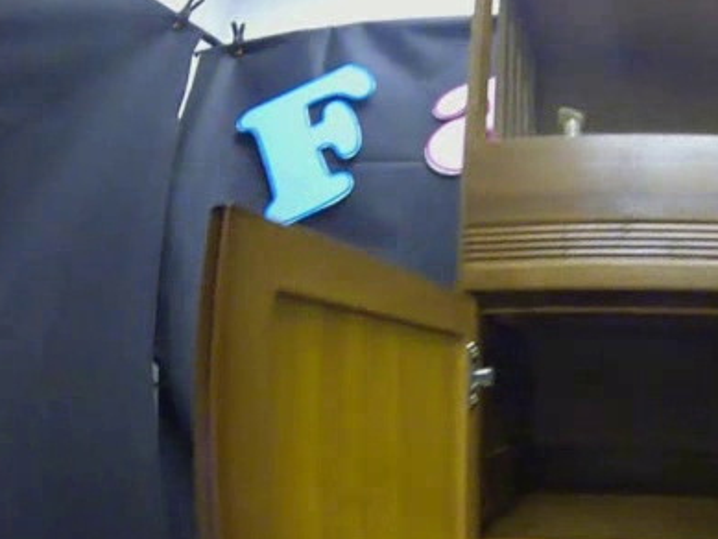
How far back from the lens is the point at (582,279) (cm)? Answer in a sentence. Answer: From the lens, the point at (582,279) is about 39.4 cm away.
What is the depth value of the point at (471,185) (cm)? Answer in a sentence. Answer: In this image, the depth of the point at (471,185) is roughly 45.7 cm.
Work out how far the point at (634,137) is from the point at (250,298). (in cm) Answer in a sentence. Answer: A straight line from the point at (634,137) to the point at (250,298) would be 34.0 cm long.
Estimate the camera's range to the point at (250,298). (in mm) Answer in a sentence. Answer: The point at (250,298) appears at a camera distance of 225 mm.
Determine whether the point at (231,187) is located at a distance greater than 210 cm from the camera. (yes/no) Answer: No
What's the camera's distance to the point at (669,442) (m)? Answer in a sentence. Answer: The camera sees the point at (669,442) at a depth of 0.640 m.
